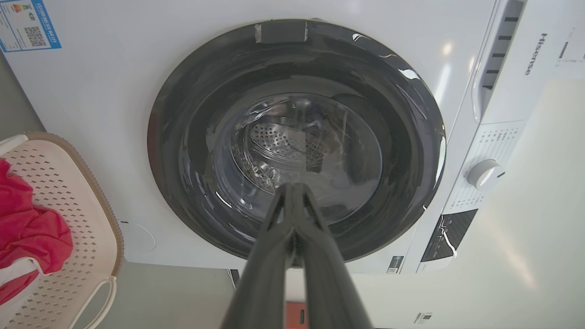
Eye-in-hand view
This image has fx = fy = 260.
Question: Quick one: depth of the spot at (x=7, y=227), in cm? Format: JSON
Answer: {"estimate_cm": 37.8}

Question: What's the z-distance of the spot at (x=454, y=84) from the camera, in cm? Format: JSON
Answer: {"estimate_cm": 38.8}

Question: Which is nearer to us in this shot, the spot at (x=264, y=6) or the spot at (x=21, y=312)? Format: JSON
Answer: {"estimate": "spot at (x=264, y=6)"}

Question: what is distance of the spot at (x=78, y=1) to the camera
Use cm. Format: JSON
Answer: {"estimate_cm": 34.4}

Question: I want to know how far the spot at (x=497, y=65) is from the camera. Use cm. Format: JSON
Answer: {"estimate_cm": 36.9}

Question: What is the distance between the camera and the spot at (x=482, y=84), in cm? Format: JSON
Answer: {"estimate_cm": 38.7}

